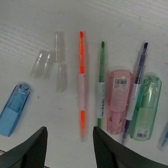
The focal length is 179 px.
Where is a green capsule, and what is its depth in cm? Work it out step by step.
Location: (146, 107)
Opposite edges: (138, 140), (152, 75)
Size in pixels = sqrt((152 - 138)^2 + (140 - 75)^2) = 66 px
Actual size ≈ 8.5 cm
Distance from the camera = focal length * actual size / size in pixels = 179 * 8.5 / 66 = 23.1 cm
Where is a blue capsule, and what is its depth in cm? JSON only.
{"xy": [12, 109], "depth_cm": 23.7}
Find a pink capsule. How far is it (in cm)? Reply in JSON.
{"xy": [119, 101], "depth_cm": 21.5}
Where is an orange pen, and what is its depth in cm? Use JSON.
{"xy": [81, 84], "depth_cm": 21.7}
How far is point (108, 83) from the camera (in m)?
0.215
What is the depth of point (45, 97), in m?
0.237
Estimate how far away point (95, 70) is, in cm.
21.3
